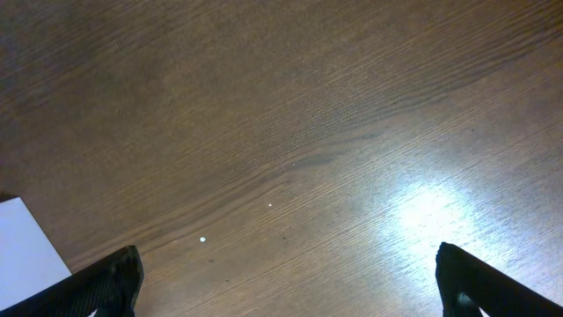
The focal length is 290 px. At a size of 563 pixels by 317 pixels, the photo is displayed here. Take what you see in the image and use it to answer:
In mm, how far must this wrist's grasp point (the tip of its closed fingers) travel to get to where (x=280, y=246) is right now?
199

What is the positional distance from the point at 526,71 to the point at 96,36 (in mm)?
399

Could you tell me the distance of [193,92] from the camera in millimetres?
258

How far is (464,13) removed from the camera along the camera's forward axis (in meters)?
0.261

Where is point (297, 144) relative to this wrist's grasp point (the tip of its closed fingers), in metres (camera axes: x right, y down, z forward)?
(0.018, -0.047, 0.176)

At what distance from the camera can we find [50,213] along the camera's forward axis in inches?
10.51

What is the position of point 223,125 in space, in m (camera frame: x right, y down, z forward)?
(-0.051, -0.029, 0.264)

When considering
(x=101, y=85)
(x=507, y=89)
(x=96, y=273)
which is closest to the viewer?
(x=96, y=273)

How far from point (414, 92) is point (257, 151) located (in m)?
0.159

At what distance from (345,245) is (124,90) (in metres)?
0.256

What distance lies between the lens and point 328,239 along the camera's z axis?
287 mm

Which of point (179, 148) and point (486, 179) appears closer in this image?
point (179, 148)

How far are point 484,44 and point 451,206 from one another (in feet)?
0.522

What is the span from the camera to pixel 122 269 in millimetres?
84

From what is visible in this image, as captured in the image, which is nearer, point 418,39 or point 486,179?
point 418,39

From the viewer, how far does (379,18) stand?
25.7 cm

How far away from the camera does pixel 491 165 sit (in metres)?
0.286

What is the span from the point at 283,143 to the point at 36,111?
0.732 ft

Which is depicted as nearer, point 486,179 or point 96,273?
point 96,273

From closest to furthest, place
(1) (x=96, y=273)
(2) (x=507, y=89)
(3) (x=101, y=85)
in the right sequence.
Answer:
(1) (x=96, y=273) → (3) (x=101, y=85) → (2) (x=507, y=89)

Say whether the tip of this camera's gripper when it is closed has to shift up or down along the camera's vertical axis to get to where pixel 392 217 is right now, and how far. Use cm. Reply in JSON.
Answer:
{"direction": "down", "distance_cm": 2.5}

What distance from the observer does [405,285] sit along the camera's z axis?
30.1 centimetres

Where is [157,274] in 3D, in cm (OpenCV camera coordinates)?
(-12.2, 11.6, 28.3)

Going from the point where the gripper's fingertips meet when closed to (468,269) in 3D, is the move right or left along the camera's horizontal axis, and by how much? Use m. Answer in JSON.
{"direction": "right", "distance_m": 0.052}

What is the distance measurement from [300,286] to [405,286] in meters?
0.113

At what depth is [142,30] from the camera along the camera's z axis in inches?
9.72

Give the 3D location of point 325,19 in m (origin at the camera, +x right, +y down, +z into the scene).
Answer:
(0.041, -0.123, 0.255)
